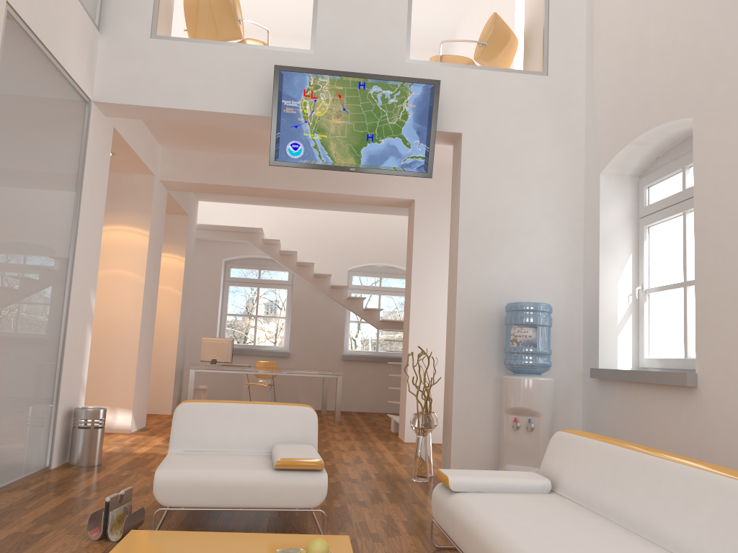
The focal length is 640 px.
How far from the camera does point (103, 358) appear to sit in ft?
23.8

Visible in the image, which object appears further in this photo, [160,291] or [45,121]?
[160,291]

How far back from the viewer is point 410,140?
5425 millimetres

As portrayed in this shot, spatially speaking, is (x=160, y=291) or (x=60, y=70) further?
(x=160, y=291)

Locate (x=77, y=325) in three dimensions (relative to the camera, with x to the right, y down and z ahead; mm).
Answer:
(-2429, 405, 5325)

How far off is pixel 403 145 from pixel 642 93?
188 cm

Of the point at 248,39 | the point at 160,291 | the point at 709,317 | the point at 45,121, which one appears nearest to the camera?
the point at 709,317

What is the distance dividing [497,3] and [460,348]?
3.15m

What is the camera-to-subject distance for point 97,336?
7.28 metres

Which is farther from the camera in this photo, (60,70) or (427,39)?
(427,39)

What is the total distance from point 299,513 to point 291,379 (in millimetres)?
7568

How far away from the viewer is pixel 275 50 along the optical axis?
556 cm

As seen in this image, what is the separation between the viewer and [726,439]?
357 cm

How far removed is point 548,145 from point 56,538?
473 cm

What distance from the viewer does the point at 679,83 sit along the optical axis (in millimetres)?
4269

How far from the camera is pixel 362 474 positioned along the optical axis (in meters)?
5.44

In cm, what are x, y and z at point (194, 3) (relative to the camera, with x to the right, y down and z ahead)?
(-151, -237, 555)

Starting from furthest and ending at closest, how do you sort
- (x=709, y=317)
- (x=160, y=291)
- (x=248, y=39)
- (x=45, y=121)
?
(x=160, y=291) > (x=248, y=39) > (x=45, y=121) > (x=709, y=317)

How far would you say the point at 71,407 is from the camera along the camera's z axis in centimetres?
531

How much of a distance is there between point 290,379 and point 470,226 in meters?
6.79

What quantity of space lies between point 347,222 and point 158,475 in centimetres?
889

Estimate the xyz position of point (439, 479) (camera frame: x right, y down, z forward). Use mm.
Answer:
(367, 1049, 3306)

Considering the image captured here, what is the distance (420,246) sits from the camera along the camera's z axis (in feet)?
26.2
